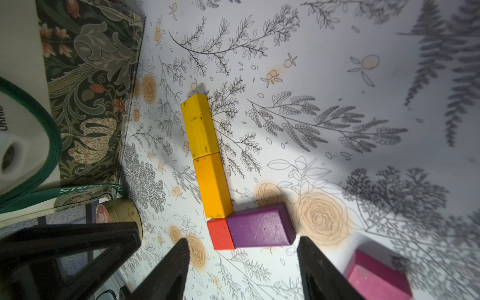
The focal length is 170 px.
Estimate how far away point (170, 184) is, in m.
0.24
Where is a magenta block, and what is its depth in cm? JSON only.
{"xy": [377, 281], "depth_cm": 10.0}
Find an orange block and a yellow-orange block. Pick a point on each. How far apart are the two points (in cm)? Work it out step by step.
Orange block: pixel (220, 236), depth ≈ 17.3 cm
Yellow-orange block: pixel (207, 165), depth ≈ 17.1 cm
Gap across the image ≈ 7.0 cm
Depth gap = 17.3 - 17.1 = 0.2 cm
Straight-line distance = √(gap across the image² + depth gap²) = √(7.0² + 0.2²) = 7.0 cm
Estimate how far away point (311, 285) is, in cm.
8.3
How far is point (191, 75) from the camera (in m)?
0.19
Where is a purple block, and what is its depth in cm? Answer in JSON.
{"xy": [260, 226], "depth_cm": 14.4}
